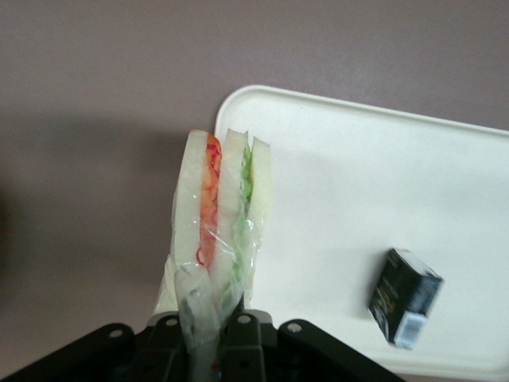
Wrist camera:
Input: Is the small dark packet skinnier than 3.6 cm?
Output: No.
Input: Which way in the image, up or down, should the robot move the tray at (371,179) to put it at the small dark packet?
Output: Down.
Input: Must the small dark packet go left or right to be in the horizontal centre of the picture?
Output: Left.
